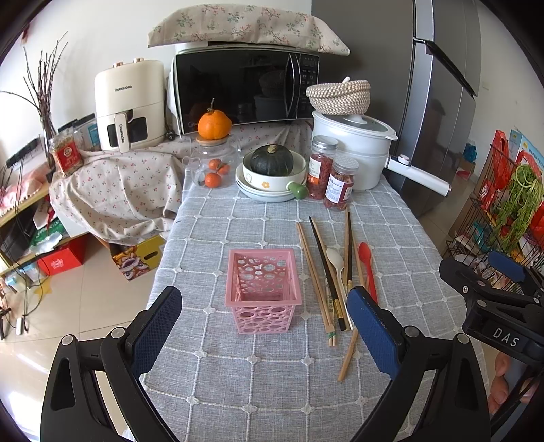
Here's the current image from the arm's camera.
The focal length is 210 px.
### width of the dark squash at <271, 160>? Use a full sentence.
A grasp on the dark squash at <271, 160> requires a jaw opening of about 9.7 centimetres.

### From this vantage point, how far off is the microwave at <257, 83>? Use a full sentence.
The microwave at <257, 83> is at a depth of 51.4 centimetres.

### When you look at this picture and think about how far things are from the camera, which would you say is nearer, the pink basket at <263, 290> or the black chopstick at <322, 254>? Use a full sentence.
Of the two, the pink basket at <263, 290> and the black chopstick at <322, 254>, the one nearest the camera is the pink basket.

